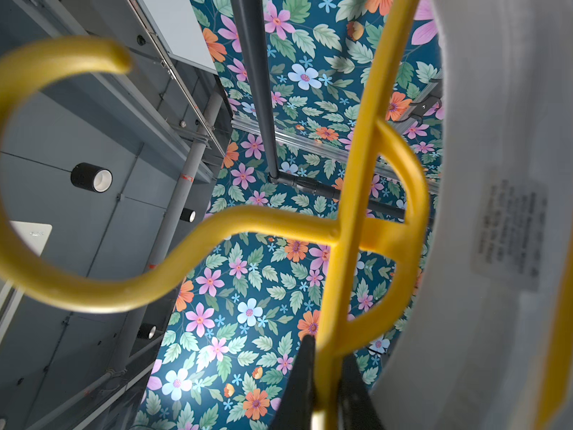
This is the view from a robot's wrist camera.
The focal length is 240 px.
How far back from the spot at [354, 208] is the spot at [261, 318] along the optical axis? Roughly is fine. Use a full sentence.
Along the depth axis, the spot at [261, 318] lies beyond the spot at [354, 208] by 797 mm.
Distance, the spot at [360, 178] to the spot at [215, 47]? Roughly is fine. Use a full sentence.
The 3D distance between the spot at [360, 178] and the spot at [215, 47] comes to 691 mm.
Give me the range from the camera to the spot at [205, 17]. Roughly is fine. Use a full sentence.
The estimated depth of the spot at [205, 17] from the camera is 537 mm.
